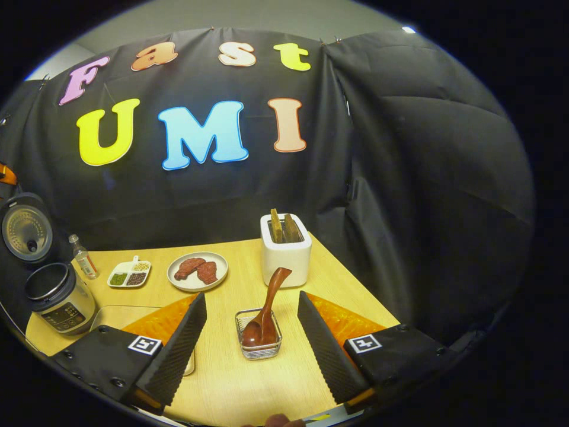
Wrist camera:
point [188, 337] depth ... 8.1 cm
point [170, 91] depth ... 52.1 cm
point [140, 136] depth ... 53.1 cm
point [363, 101] depth ... 78.2 cm
point [302, 331] depth ... 35.3 cm
point [268, 208] depth ... 88.6 cm
